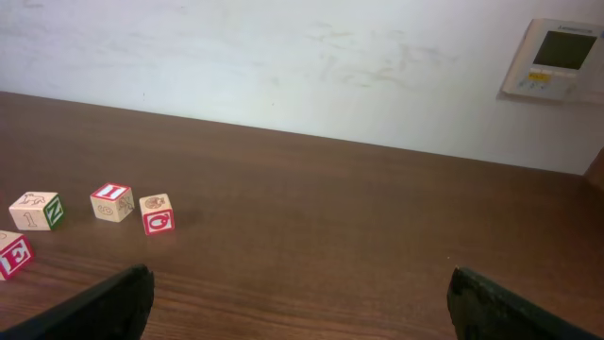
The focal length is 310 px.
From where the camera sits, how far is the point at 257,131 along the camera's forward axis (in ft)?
2.012

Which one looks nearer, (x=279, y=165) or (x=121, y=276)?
(x=121, y=276)

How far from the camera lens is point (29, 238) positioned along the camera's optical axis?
0.312 metres

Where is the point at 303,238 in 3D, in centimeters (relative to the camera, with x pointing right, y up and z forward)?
(0.5, -8.2, 36.1)

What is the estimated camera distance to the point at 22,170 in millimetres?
408

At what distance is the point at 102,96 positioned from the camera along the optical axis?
2.064 feet

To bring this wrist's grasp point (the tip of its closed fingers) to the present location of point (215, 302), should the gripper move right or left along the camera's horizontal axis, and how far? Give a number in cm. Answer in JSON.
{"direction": "left", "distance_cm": 7.5}

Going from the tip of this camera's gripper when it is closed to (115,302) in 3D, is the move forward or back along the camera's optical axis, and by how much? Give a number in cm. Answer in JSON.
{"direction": "back", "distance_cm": 1.9}

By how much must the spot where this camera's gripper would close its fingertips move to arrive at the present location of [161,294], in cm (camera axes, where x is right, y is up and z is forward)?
(-12.4, -7.8, 18.1)

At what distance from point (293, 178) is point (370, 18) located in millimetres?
306

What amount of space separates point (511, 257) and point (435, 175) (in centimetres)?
19.7

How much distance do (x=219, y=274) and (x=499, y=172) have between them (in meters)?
0.556

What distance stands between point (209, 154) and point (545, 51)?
593 mm

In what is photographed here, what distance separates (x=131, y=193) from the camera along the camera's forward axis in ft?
1.293

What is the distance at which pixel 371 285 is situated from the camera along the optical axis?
0.312m

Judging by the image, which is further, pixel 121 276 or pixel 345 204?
pixel 345 204

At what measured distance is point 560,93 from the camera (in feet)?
1.791

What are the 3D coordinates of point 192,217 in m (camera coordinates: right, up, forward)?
(-0.129, -0.059, 0.369)

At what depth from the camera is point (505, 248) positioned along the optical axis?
15.32 inches

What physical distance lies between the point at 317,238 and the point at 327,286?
0.226ft

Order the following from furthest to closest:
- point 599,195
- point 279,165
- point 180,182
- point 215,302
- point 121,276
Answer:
1. point 599,195
2. point 279,165
3. point 180,182
4. point 215,302
5. point 121,276

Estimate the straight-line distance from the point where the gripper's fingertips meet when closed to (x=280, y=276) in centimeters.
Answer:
22.8

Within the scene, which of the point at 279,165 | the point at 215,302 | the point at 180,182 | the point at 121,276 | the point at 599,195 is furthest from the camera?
the point at 599,195

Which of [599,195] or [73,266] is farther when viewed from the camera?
[599,195]

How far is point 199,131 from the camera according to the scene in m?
0.584

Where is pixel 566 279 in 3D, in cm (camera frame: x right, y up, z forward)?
(31.2, -12.8, 35.5)

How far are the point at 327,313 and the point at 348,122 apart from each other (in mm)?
412
